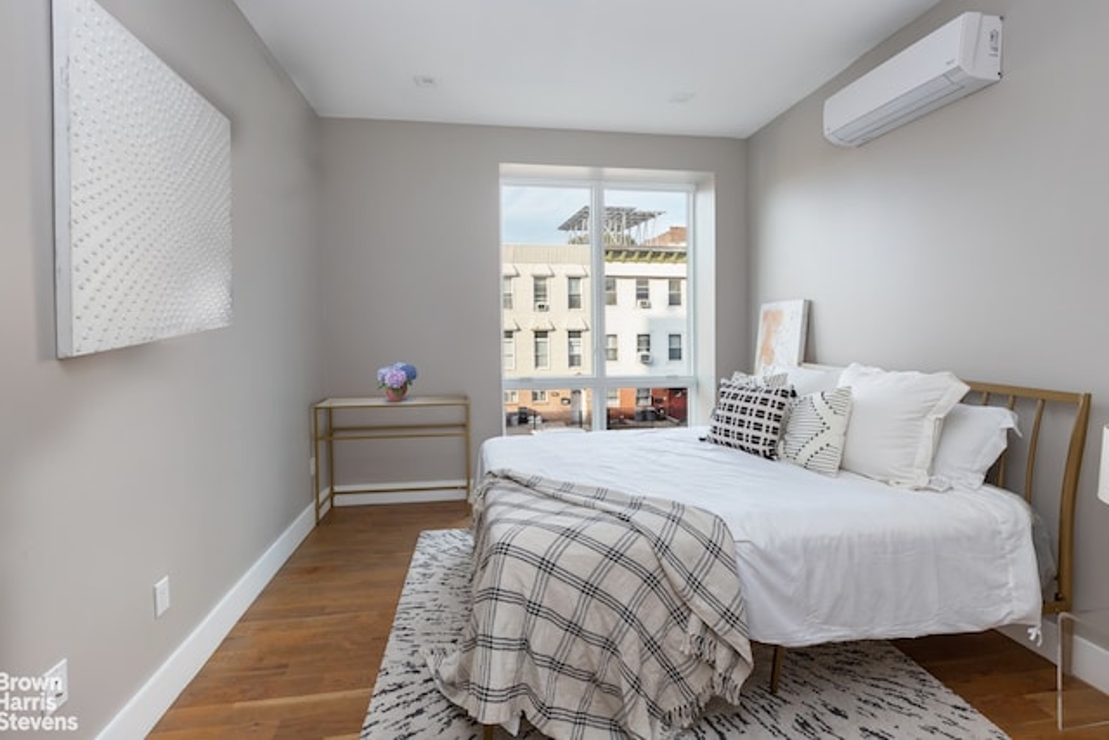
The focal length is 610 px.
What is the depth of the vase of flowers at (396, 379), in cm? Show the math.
Endpoints: (376, 377), (417, 377)
Real span: about 26.1 cm
Apparent span = 417 - 376 = 41 px
Depth = focal length * real span / apparent span = 610 * 26.1 / 41 = 388.3 cm
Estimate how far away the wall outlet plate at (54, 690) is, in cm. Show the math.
Endpoints: (67, 659), (46, 714)
Real span: about 14.2 cm
Apparent span = sqrt((67 - 46)^2 + (714 - 659)^2) = 59 px
Depth = focal length * real span / apparent span = 610 * 14.2 / 59 = 146.8 cm
